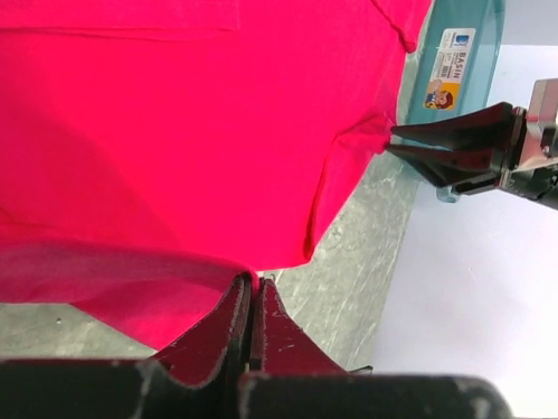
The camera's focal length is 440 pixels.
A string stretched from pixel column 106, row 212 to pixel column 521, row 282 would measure 30.6 in.
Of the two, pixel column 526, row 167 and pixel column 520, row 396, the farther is pixel column 520, row 396.
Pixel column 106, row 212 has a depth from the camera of 9.5 in.
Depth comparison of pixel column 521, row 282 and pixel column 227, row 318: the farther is pixel column 521, row 282.
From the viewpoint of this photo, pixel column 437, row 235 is 34.2 in away.
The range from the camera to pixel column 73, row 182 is 8.7 in.
